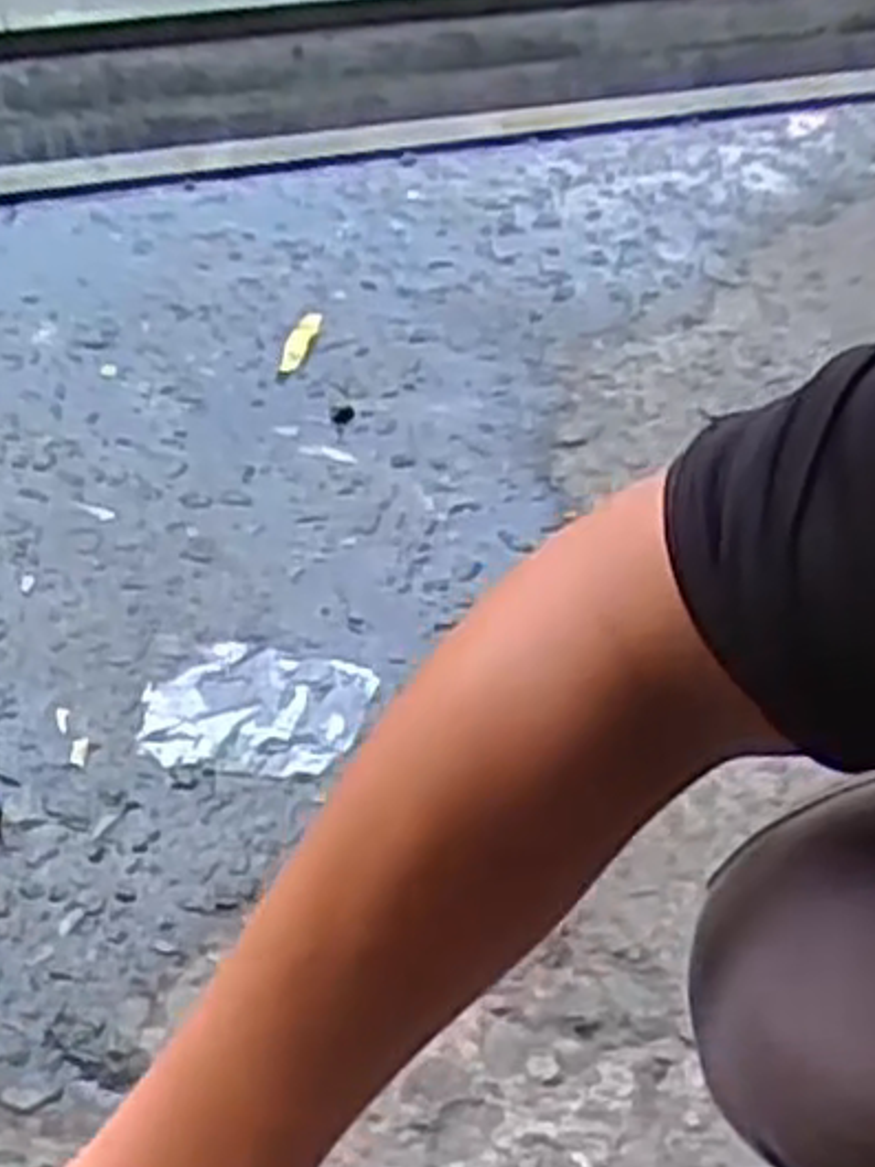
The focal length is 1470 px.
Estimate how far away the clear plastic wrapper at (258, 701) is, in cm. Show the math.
Endpoints: (141, 697), (370, 718)
Physical size ≈ 12.6 cm
Apparent size = √((370 - 141)² + (718 - 697)²) = 230 px
Depth = focal length × physical size / apparent size = 1470 × 12.6 / 230 = 80.5 cm
